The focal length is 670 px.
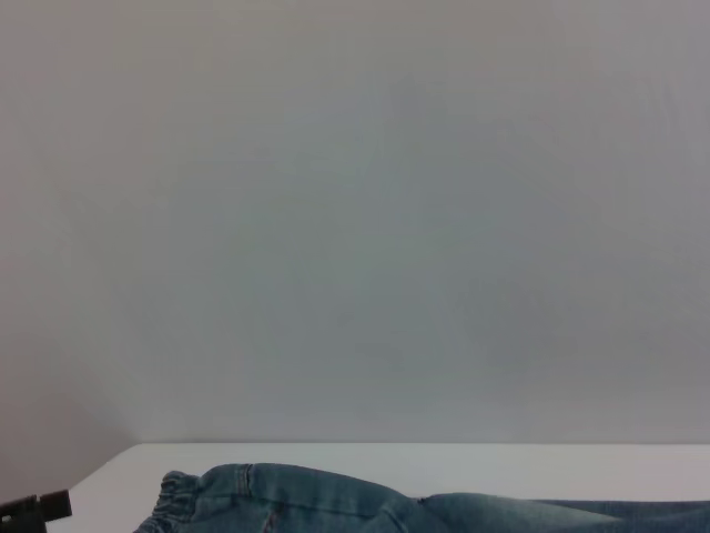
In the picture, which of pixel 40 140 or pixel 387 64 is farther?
pixel 40 140

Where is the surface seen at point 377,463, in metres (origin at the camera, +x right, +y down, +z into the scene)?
(0.012, 0.161, 0.555)

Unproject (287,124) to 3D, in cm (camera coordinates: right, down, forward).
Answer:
(-5.2, -10.0, 47.1)

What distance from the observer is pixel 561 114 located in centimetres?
36.8

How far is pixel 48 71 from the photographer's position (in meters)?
0.580

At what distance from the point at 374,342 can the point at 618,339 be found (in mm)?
187

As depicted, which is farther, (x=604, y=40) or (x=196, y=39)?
(x=196, y=39)

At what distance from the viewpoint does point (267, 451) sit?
0.666m

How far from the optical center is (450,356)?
0.494 metres

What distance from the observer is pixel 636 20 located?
0.330m

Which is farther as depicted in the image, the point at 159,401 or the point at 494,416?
the point at 159,401

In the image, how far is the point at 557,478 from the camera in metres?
0.440

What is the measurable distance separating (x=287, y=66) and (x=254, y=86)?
0.116 ft

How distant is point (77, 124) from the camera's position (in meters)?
0.595

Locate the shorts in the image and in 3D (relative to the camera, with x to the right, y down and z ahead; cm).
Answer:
(333, 505), at (-2.1, 17.3, 49.1)

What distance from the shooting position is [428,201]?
439 millimetres

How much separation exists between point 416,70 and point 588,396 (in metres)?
0.238

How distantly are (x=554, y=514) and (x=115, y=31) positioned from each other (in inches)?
17.93
